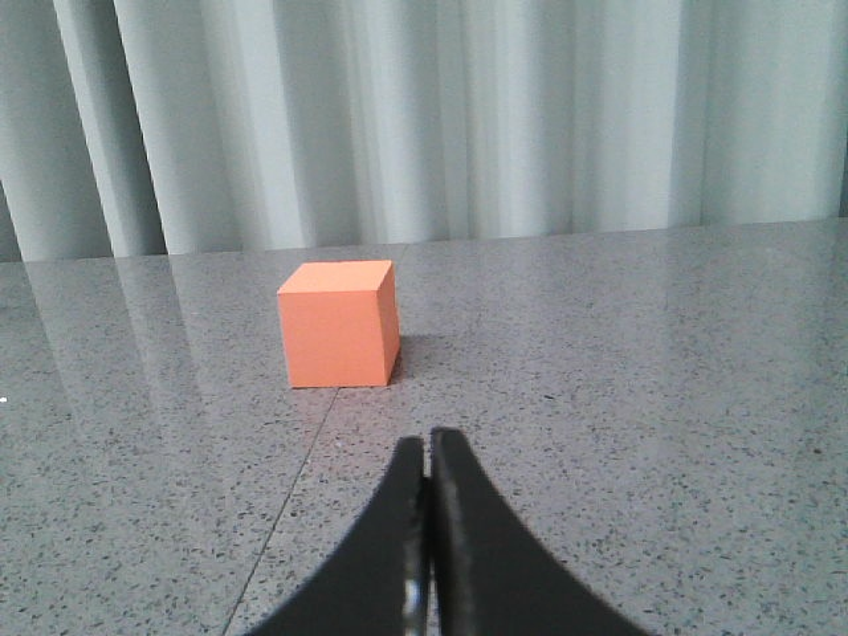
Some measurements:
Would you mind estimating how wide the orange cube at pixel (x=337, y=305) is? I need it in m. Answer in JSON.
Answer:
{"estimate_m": 0.074}
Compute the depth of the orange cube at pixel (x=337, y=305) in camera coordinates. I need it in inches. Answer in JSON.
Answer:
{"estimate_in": 14.9}
